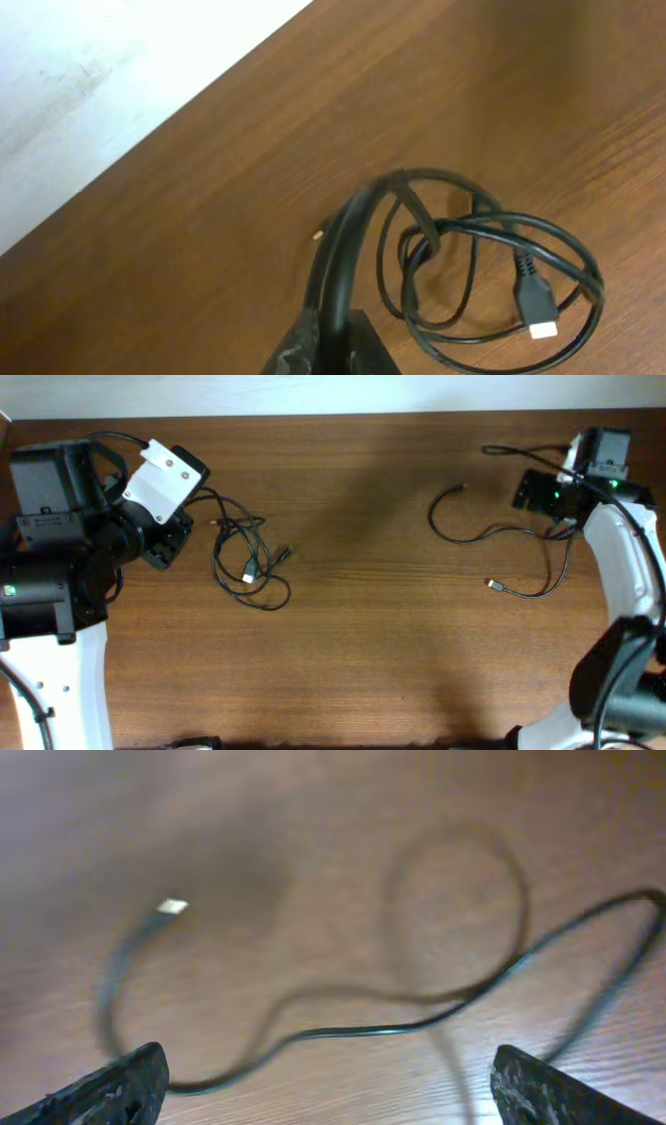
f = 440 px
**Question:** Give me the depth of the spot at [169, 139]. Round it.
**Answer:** 62cm

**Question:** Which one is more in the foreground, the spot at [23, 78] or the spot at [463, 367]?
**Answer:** The spot at [463, 367]

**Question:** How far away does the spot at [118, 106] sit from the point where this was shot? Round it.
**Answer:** 57cm

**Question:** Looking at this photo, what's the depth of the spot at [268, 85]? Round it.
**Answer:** 59cm

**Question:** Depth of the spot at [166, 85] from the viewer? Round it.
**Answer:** 59cm

